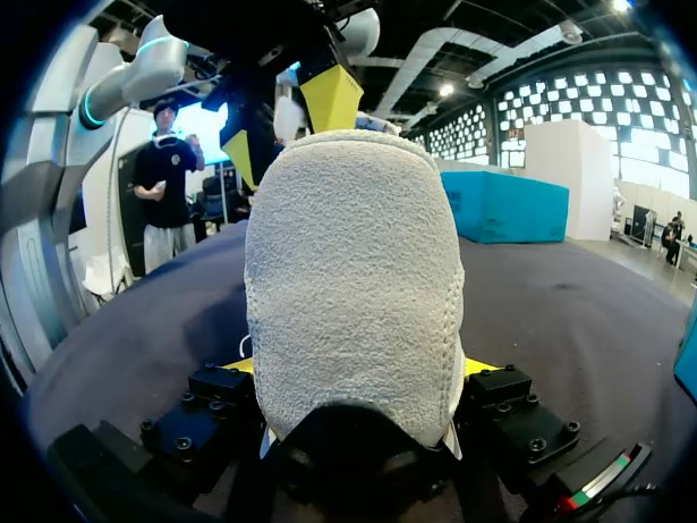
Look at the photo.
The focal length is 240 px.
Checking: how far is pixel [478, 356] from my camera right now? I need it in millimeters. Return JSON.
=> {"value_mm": 139}
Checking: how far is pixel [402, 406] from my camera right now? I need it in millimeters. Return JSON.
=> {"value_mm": 54}
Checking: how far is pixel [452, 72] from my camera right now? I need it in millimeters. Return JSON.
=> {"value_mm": 4120}
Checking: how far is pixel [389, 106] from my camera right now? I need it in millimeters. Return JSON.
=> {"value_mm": 5864}
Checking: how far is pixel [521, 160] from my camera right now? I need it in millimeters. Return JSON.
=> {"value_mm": 4124}
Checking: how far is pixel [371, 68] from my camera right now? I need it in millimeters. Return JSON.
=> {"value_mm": 4457}
